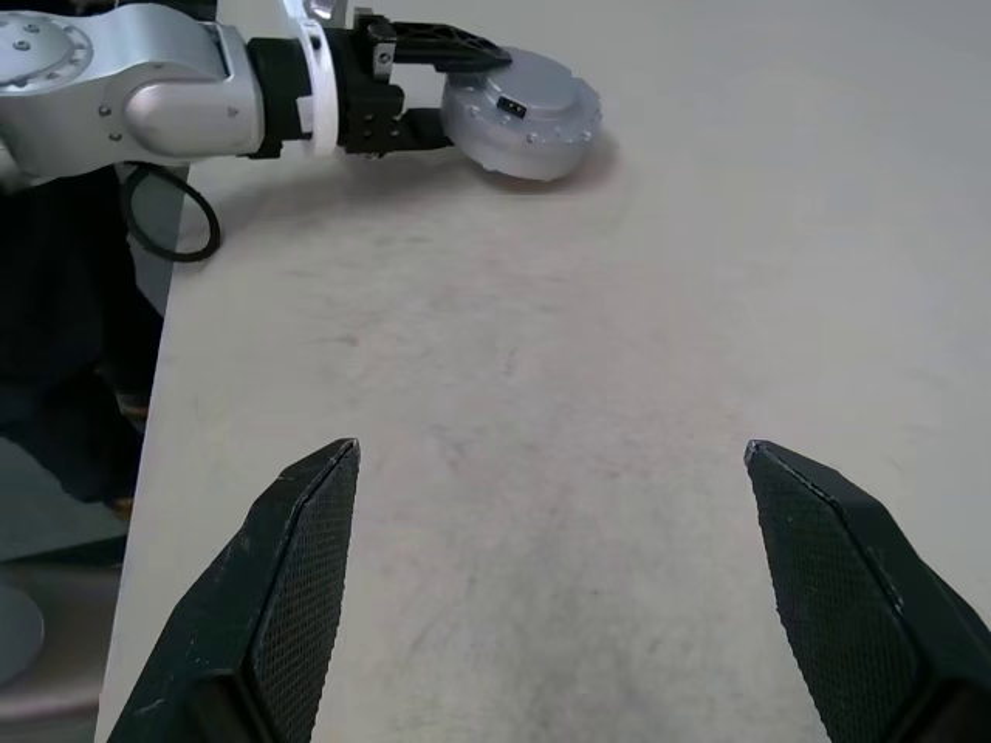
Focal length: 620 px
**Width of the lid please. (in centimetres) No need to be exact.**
The lid is approximately 9 cm in width.

